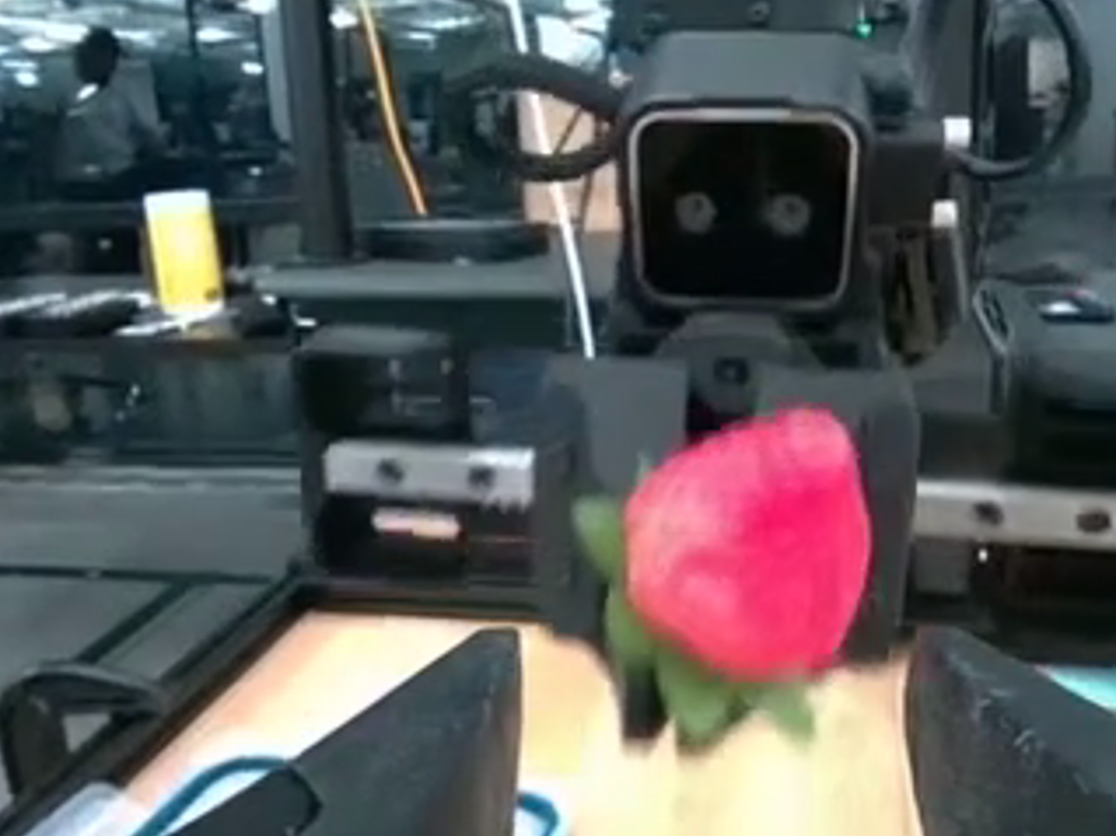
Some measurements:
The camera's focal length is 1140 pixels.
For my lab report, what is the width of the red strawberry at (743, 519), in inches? 1.2
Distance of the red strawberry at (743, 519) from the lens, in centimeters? 13.9
